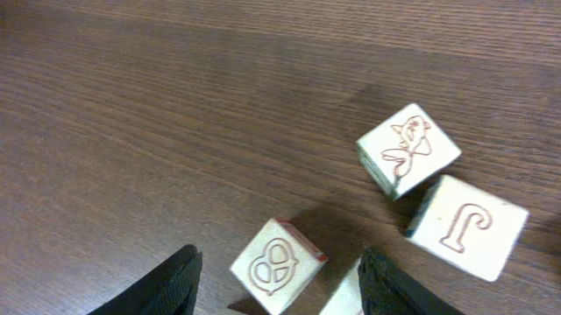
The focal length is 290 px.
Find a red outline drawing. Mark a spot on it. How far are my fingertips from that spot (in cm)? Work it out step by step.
Where the fingertips would meet: at (277, 260), depth ≈ 9.5 cm
Red outline drawing: at (269, 284), depth ≈ 12.2 cm
Ahead = object depth − fingertip depth = 12.2 − 9.5 = 2.7 cm
Right of the fingertips ≈ -0.3 cm
Down from the fingertips ≈ 2.1 cm
Total distance = √(ahead² + right² + down²) = √(2.7² + (-0.3)² + 2.1²) = 3.4 cm
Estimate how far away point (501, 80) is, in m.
0.147
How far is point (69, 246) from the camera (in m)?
0.195
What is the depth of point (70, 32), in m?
0.260
